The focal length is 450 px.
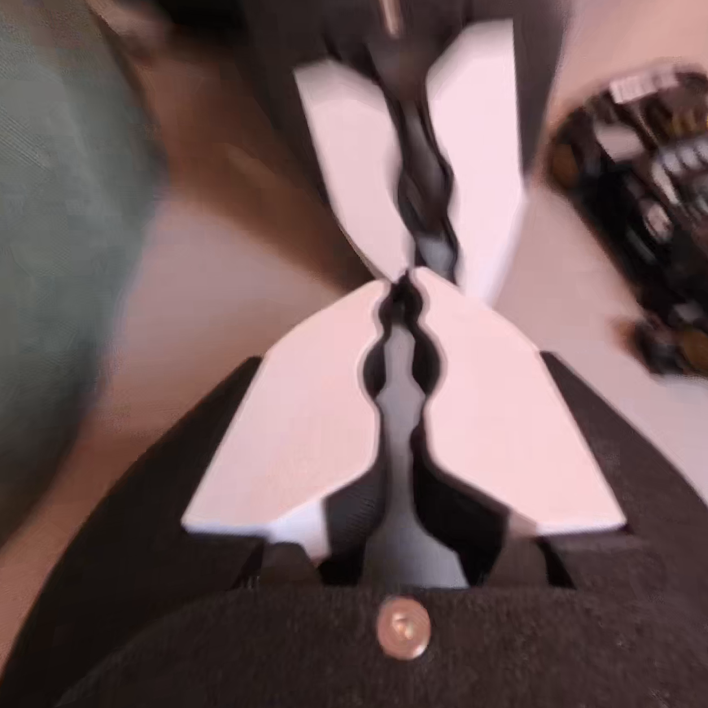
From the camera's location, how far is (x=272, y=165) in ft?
0.758

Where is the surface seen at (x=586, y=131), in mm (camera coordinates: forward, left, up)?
(176, -101, 97)

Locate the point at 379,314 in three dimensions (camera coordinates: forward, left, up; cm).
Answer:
(10.9, -0.7, 1.1)

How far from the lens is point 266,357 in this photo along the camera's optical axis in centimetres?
9.8

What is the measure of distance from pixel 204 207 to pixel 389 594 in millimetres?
214

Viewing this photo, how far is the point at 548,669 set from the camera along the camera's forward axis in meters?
0.048

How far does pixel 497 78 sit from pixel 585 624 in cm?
13.7

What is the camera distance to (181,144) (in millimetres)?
246

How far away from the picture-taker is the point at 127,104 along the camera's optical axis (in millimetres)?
219

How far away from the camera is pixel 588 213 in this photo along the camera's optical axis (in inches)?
7.58

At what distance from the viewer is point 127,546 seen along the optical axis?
0.068m

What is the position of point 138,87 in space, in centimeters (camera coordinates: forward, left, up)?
(25.5, 11.9, 15.2)

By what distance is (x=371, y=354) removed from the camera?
0.097 meters

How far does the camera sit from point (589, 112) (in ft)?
0.581
